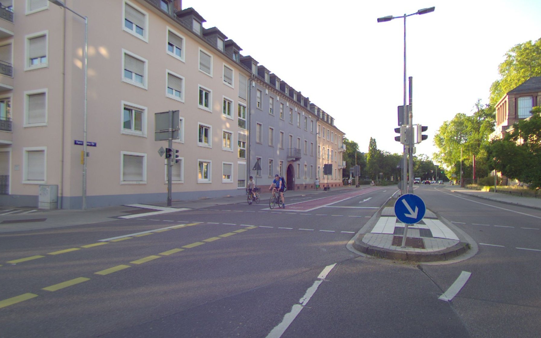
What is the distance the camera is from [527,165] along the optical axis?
27390 millimetres

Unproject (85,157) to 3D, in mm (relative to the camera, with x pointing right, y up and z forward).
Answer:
(-8850, 553, 14147)

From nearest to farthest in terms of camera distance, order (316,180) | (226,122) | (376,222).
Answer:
(376,222) → (226,122) → (316,180)

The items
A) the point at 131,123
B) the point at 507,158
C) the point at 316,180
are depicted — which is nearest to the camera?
the point at 131,123

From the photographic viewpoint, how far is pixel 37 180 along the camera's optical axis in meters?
14.1

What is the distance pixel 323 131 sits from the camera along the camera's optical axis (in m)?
53.0

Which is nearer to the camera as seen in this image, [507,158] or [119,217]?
[119,217]

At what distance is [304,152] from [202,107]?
23.5 m

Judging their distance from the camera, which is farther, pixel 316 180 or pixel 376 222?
pixel 316 180

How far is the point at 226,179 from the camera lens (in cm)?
2529

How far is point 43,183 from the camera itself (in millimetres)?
13460

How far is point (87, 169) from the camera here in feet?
46.7

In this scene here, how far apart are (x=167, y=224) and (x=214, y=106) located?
15750mm

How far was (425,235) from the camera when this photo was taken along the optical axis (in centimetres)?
692

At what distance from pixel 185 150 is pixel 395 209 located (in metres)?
17.0

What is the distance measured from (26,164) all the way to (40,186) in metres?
2.10

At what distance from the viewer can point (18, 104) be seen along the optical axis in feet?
48.4

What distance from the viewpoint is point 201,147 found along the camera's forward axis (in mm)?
22209

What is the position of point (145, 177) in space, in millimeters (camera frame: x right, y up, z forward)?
(-7346, -456, 17386)

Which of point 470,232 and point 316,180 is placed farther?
point 316,180

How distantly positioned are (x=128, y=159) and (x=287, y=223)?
1127 cm

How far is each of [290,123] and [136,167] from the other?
24.7 meters

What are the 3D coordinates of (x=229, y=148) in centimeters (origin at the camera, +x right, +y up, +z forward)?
(-356, 170, 2586)
